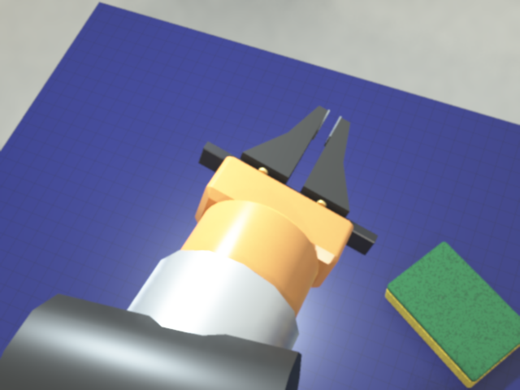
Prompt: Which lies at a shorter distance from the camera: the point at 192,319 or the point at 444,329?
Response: point at 192,319

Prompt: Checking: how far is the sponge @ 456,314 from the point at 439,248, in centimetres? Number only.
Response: 5.7

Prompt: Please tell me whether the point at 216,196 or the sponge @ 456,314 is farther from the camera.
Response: sponge @ 456,314

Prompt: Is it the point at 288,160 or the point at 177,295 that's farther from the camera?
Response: point at 288,160

